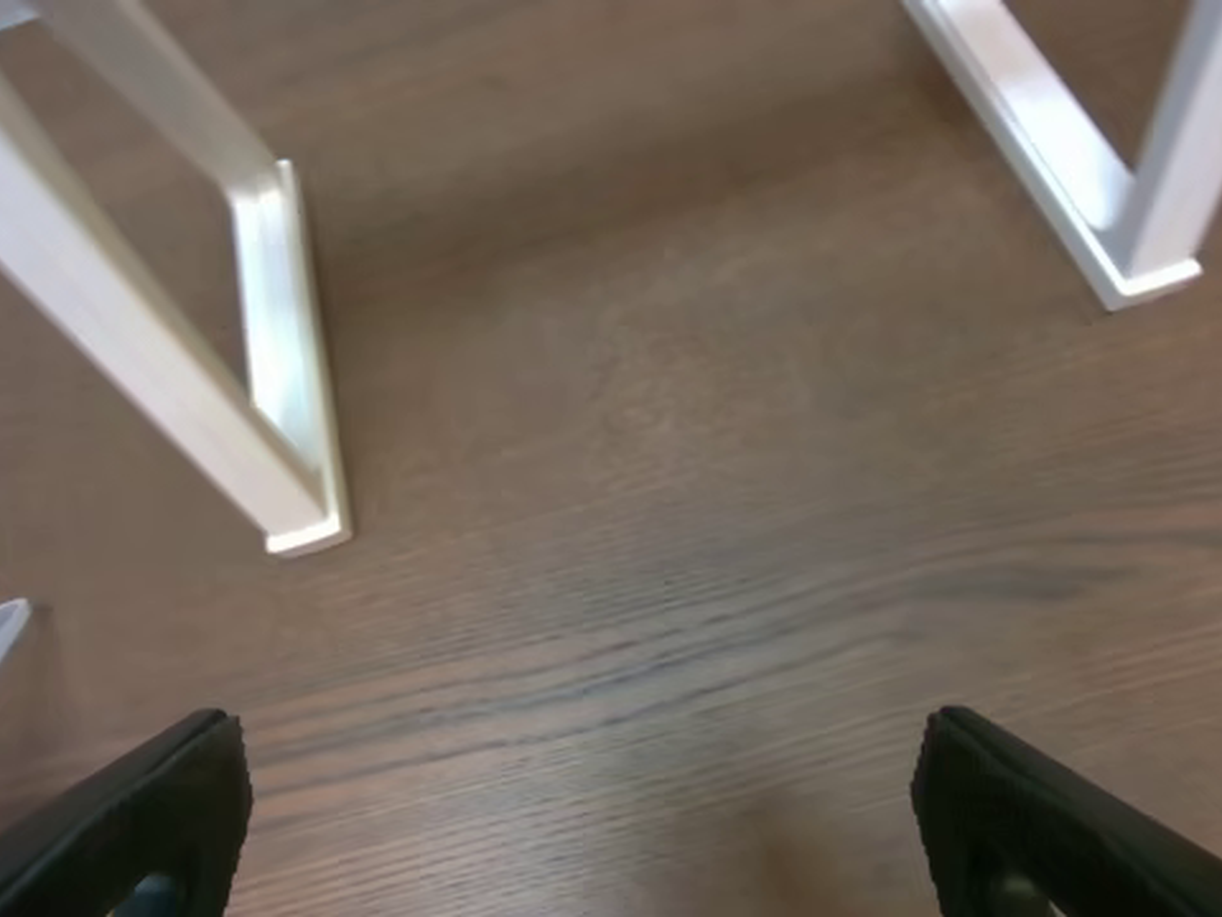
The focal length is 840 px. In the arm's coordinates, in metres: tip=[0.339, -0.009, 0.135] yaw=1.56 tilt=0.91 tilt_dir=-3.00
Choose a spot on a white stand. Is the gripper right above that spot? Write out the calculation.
White stand: pixel (1129, 217)
Spot straight below the gripper: (676, 779)
Gap right in the image ~ 0.139 m
Gap up in the image ~ 0.159 m
Image right, in the arm's axes = (cos(yaw), sin(yaw)) = (cos(1.56), sin(1.56)) = (0.011, 1.000)
Image up, in the arm's axes = (-sin(yaw), cos(yaw)) = (-1.000, 0.011)
Move = gap right * image right + gap up * image up = 0.139 * (0.011, 1.000) + 0.159 * (-1.000, 0.011) = (-0.157, 0.141) m
Goal = tip + move = (0.339, -0.009) + (-0.157, 0.141) = (0.182, 0.132) m
Distance to move = sqrt((-0.157)**2 + 0.141**2) = 0.211 m
Lined up (within 0.02 m)? 0.211 >= 0.02, so no
